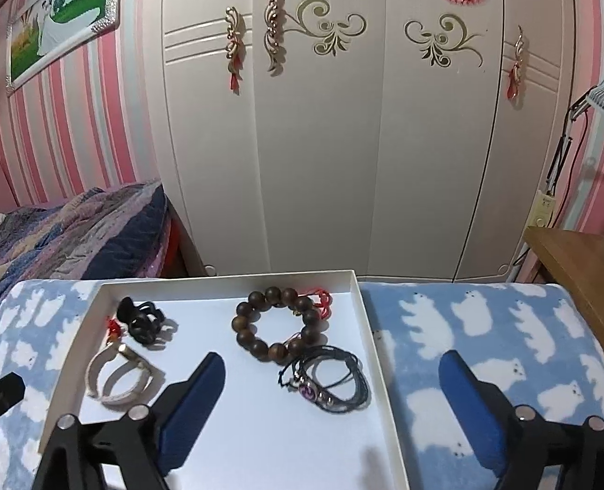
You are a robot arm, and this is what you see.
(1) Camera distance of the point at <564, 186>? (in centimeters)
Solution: 65.2 cm
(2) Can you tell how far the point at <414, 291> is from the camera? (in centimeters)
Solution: 33.2 cm
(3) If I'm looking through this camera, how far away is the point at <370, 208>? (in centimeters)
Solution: 102.8 cm
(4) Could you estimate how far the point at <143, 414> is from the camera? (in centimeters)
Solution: 6.7 cm
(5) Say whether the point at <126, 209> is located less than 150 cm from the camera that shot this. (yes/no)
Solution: yes
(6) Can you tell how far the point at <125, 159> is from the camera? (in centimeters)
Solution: 155.4 cm
